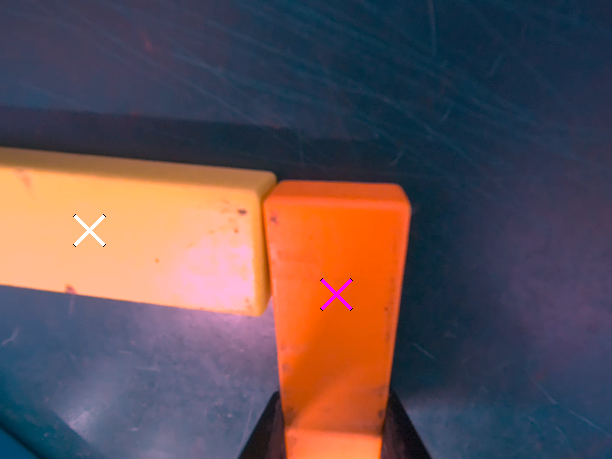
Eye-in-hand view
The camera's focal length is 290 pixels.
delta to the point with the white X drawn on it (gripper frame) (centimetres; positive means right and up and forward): [-5.1, +6.3, -0.5]
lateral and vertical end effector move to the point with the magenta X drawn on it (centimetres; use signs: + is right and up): [+0.2, +5.1]
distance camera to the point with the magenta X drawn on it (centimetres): 6.5
